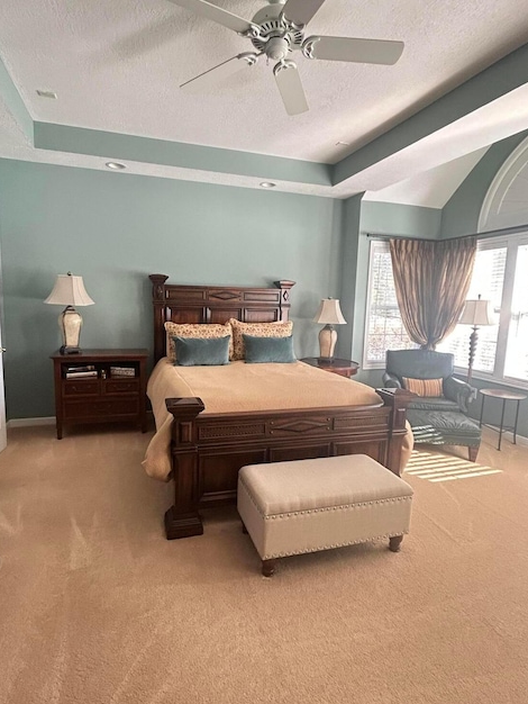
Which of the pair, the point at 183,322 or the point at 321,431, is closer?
the point at 321,431

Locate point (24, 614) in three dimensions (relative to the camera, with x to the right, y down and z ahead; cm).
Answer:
(-110, 119, 171)

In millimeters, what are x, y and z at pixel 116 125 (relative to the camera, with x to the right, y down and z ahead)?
(-1358, -2067, 3483)

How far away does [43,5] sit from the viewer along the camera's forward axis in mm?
2010

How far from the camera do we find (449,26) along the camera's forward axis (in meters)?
2.21

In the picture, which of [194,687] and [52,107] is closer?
[194,687]

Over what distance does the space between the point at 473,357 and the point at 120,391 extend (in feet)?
13.0

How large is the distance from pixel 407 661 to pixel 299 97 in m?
2.96

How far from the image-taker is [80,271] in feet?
13.4

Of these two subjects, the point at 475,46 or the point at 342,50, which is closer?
the point at 342,50

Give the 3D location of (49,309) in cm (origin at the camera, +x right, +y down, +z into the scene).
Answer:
(-230, -45, 403)

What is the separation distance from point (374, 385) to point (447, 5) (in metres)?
3.87

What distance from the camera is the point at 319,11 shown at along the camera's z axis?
2125 mm

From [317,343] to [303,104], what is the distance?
119 inches

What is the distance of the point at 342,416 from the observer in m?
2.68

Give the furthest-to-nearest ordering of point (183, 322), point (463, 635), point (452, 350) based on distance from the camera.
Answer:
point (452, 350) > point (183, 322) > point (463, 635)

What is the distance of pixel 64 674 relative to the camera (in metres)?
1.45

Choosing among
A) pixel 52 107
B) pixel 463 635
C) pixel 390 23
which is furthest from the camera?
pixel 52 107

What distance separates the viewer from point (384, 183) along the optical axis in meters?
4.42

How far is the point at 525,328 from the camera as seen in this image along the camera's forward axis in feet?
13.9

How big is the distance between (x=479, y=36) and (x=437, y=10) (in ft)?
1.24

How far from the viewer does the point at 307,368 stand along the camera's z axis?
384 cm

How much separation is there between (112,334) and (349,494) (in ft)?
10.6
